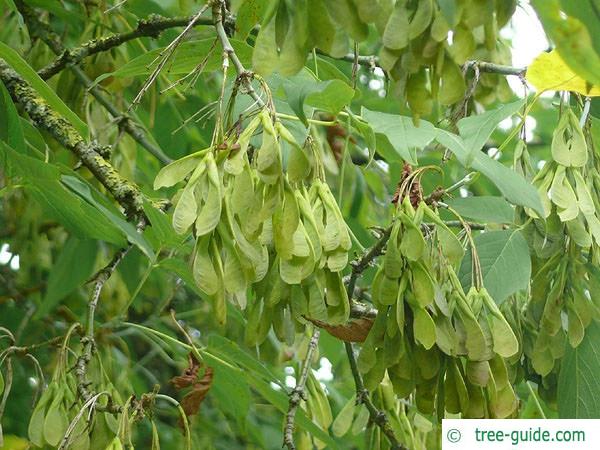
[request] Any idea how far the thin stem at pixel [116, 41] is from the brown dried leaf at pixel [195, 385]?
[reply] 198 mm.
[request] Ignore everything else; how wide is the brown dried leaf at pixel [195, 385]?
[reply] 19 mm.
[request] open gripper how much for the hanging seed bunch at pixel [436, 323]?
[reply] 61 mm.
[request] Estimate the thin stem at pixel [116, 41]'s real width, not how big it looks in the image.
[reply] 7 mm.
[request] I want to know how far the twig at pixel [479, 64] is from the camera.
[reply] 832 mm.
